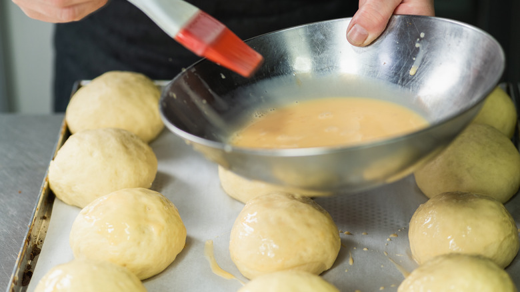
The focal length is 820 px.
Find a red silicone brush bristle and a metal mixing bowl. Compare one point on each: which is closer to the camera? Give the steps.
Red silicone brush bristle: at (219, 45), depth ≈ 56.8 cm
Metal mixing bowl: at (328, 71), depth ≈ 64.6 cm
Compare the depths: 56.8 < 64.6
Answer: red silicone brush bristle
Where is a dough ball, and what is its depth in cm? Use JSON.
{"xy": [129, 231], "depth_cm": 60.8}
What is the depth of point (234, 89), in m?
0.634
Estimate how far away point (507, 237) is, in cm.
59.2
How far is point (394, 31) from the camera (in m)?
0.626
